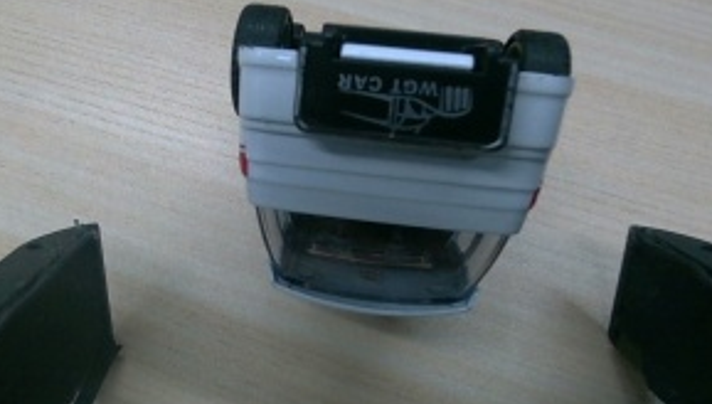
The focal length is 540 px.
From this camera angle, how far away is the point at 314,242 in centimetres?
7.0

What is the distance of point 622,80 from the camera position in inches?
5.23

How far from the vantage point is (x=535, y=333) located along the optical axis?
10.2 cm

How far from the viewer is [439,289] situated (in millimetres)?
70

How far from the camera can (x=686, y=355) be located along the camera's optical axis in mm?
76

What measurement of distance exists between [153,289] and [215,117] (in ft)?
0.138

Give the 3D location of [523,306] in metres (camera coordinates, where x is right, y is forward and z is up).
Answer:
(0.031, 0.104, -0.020)

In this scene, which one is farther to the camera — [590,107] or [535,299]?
[590,107]

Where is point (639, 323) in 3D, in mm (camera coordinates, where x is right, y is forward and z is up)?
(42, 84, -18)

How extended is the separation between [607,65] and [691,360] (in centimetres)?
8.2

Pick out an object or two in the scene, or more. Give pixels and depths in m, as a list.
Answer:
- overturned toy car (400, 166): 0.057 m

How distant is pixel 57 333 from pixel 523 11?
13.0cm

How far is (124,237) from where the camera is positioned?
0.105m

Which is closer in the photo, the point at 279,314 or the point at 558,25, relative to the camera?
the point at 279,314

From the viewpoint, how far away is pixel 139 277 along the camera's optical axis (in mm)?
101

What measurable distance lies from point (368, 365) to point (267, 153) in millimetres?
54

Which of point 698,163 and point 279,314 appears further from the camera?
point 698,163

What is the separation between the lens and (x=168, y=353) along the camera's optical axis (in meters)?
0.095
